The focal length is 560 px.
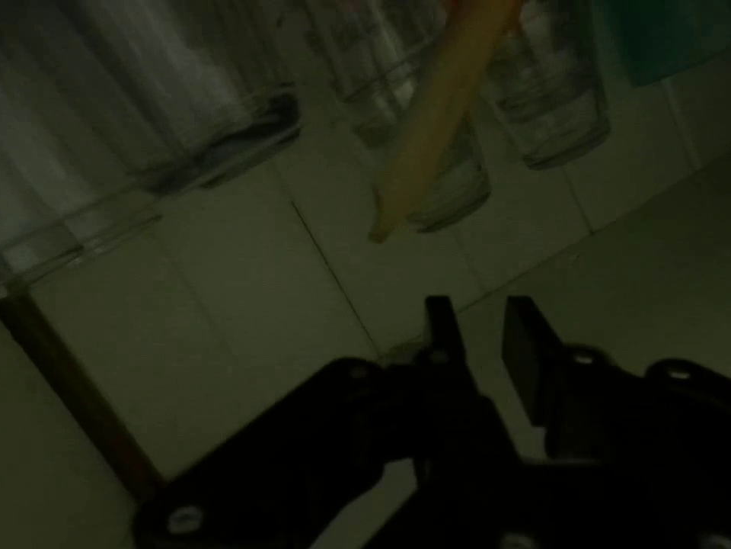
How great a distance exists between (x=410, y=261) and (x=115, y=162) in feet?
0.691

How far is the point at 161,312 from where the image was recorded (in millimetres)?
341

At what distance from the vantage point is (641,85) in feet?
1.030

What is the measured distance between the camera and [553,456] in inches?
4.84

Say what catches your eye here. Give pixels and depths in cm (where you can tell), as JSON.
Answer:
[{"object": "clear container", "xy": [76, 129]}, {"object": "wooden spoon", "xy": [429, 129], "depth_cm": 15.7}]

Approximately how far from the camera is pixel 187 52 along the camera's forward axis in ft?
0.607

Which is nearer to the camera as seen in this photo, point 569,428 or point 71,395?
point 569,428

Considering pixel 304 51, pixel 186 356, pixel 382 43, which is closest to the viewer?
pixel 382 43

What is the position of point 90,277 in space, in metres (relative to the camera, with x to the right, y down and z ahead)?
(-0.162, 0.002, 0.333)

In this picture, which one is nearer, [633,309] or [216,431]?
[633,309]

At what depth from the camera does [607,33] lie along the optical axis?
1.058 ft

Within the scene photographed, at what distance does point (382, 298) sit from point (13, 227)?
0.228 m

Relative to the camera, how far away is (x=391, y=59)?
27.1cm

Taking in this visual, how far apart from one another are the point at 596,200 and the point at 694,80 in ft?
0.311

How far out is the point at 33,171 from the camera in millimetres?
160

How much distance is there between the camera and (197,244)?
33.6 centimetres

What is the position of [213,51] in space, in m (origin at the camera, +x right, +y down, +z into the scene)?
(-0.051, -0.075, 0.190)

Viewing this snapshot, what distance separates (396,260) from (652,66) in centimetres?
17.8
